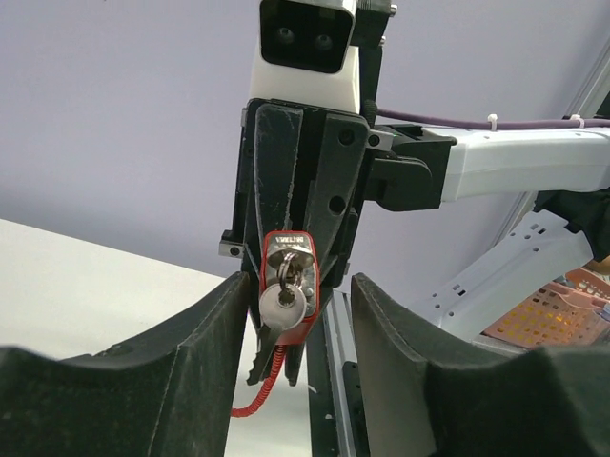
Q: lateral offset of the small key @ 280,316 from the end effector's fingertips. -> left by 0.006 meters
